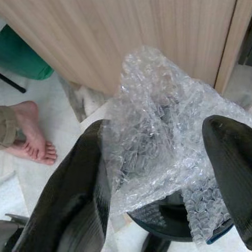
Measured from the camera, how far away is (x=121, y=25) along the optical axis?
0.36 meters

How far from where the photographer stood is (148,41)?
37.0 cm

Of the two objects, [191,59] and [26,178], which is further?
[26,178]

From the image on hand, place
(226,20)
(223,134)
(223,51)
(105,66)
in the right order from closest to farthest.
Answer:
(223,134) → (226,20) → (223,51) → (105,66)

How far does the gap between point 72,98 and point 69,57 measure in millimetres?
367

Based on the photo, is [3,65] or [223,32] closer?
[223,32]

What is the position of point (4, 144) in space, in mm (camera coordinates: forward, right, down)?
(829, -458, 71)

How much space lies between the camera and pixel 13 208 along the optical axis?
877 millimetres

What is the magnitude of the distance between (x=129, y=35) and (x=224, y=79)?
198 mm

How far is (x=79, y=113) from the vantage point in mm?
923

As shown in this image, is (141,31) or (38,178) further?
(38,178)

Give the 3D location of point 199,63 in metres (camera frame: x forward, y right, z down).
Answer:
(0.350, 0.123, -0.105)

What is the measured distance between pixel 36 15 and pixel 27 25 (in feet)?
0.32

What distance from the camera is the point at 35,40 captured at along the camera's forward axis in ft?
2.01

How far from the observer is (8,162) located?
956mm

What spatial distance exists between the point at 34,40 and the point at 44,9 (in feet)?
0.71

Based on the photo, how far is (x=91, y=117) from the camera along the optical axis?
899 mm

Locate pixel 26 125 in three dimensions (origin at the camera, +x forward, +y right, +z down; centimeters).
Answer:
(81.2, -37.0, -0.1)

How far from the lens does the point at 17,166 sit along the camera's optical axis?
936mm

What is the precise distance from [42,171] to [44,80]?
0.43m

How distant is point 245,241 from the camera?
76mm

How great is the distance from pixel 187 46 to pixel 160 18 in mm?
61

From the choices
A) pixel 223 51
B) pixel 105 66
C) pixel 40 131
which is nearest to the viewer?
pixel 223 51
